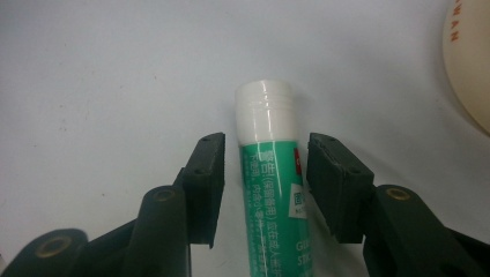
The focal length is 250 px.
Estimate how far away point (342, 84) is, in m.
0.12
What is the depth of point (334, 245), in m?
0.11
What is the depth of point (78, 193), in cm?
14.3
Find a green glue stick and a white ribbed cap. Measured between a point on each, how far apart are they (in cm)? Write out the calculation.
Green glue stick: pixel (277, 234), depth ≈ 9.0 cm
White ribbed cap: pixel (266, 120), depth ≈ 9.8 cm
Offset in the image plane ≈ 4.2 cm
Depth offset = 9.8 - 9.0 = 0.8 cm
Total distance = √(offset in the image plane² + depth offset²) = √(4.2² + 0.8²) = 4.3 cm
